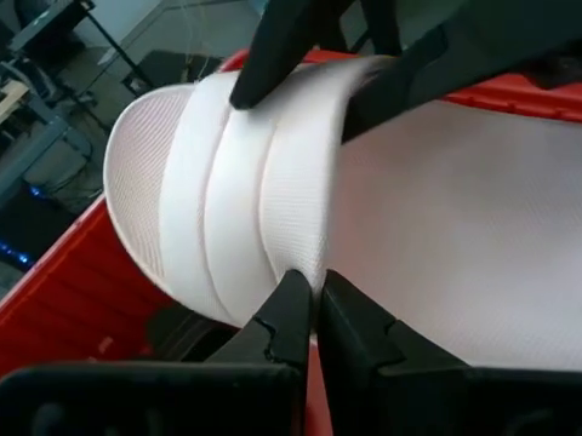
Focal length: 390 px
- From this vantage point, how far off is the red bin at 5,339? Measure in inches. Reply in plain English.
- The red bin at 5,339 sits about 16.6 in away.
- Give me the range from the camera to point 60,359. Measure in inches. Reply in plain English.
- 18.7 in from the camera.
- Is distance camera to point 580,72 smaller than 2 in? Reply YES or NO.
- NO
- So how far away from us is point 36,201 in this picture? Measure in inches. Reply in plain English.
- Depth: 95.2 in.
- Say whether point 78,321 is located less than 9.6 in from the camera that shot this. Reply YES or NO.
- NO
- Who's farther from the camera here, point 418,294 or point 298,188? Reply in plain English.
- It would be point 418,294.
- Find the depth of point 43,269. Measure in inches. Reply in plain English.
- Close to 17.0 in.
